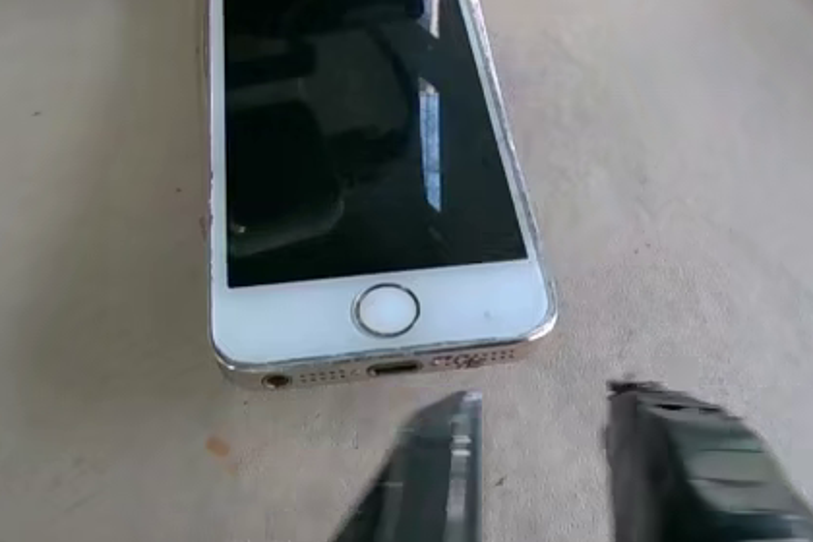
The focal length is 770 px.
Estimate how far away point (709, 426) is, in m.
0.080
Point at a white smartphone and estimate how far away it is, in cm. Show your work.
Location: (376, 235)
Endpoints: (212, 160), (510, 141)
Span in pixels = sqrt((510 - 212)**2 + (160 - 141)**2) = 299 px
Physical span ~ 5.5 cm
Distance = focal length * physical span / span in pixels = 770 * 5.5 / 299 = 14.2 cm
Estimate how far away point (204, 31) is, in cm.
15.6
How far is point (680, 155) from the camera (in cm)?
17.0
